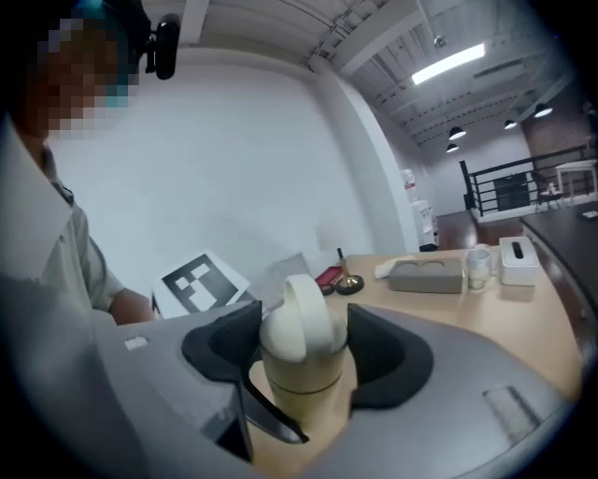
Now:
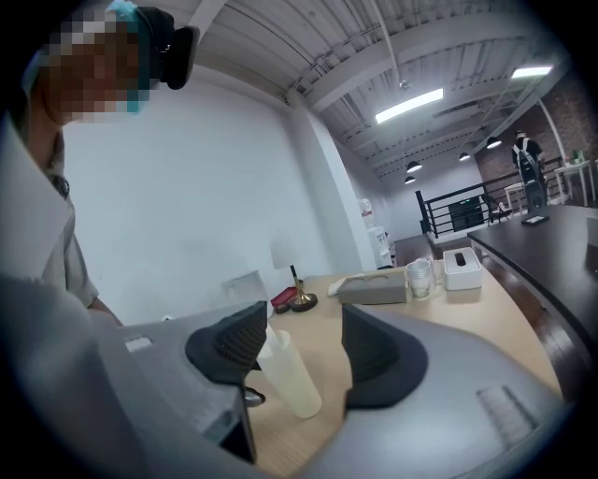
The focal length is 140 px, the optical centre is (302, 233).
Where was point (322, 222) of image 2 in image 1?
[363, 196]
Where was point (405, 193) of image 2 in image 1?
[447, 161]
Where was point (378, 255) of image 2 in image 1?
[421, 233]
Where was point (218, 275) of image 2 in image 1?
[262, 258]
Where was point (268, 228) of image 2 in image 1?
[309, 207]
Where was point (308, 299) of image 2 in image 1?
[355, 282]
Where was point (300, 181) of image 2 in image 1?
[337, 153]
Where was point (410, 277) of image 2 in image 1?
[469, 266]
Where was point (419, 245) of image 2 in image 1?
[462, 222]
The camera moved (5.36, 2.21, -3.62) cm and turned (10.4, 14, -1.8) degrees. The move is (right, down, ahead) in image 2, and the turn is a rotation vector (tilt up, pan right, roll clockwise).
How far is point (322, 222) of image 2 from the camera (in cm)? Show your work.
Match in image 1: (363, 196)
Lens distortion: small
Corrected for the turn = (363, 196) rotated by (-10.4, -14, 1.8) degrees = (325, 225)
Shift in x = 325 - 322 = 3 px, too small to triangulate
Estimated depth ≈ 141.3 cm
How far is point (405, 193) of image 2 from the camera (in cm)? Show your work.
Match in image 1: (447, 161)
Lens distortion: too large to triangulate
Estimated depth ≈ 400.5 cm
